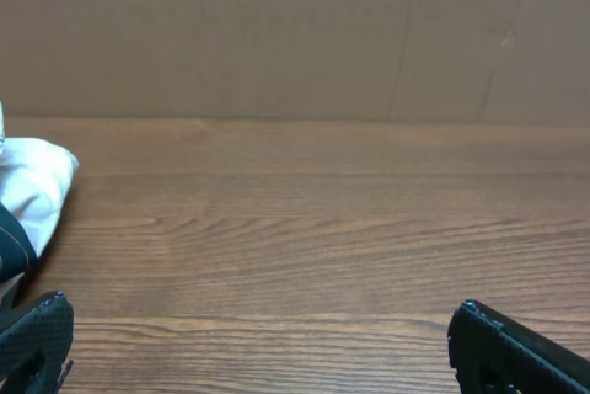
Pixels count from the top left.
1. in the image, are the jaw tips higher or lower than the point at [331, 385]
higher
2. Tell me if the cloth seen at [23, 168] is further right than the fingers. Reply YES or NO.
NO
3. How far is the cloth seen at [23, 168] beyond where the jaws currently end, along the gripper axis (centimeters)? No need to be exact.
25 cm
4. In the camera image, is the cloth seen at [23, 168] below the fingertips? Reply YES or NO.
NO
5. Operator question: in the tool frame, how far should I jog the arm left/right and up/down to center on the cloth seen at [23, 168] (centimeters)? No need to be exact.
22 cm to the left, 8 cm down
